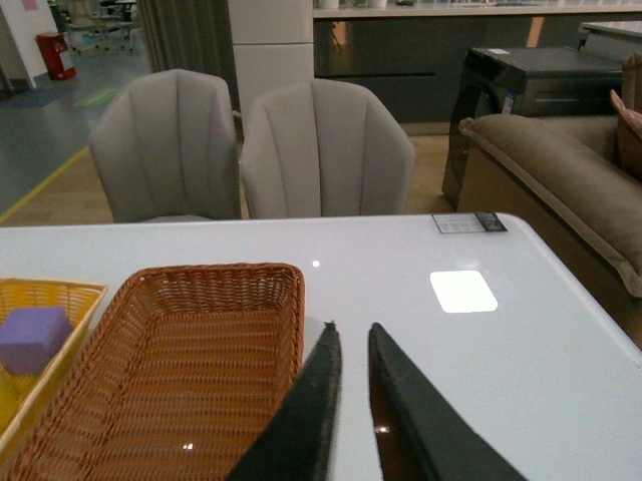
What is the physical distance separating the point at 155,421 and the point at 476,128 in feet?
4.899

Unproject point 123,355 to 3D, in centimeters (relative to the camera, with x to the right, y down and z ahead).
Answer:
(-24.2, 13.5, 48.6)

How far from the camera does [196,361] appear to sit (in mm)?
498

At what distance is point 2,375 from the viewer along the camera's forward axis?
1.583ft

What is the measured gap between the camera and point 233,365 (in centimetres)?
49.5

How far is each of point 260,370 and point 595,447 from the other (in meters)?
0.385

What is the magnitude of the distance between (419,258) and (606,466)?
0.393m

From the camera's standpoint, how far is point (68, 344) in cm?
46.4

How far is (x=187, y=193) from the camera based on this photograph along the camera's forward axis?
49.49 inches

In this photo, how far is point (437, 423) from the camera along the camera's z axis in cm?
6.6

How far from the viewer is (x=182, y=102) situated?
3.672 feet

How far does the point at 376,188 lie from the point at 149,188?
2.398 ft

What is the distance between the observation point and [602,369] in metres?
0.520

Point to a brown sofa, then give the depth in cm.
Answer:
[562, 191], 109.6 cm

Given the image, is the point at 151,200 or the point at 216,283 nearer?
the point at 216,283

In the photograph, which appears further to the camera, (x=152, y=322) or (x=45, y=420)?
(x=152, y=322)

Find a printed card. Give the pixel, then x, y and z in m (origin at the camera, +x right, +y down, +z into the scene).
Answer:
(476, 223), at (0.321, -0.044, 0.822)

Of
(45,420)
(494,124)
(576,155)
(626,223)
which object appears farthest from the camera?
(494,124)

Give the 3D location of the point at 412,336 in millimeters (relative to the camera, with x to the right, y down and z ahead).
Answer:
(127, 127, 556)
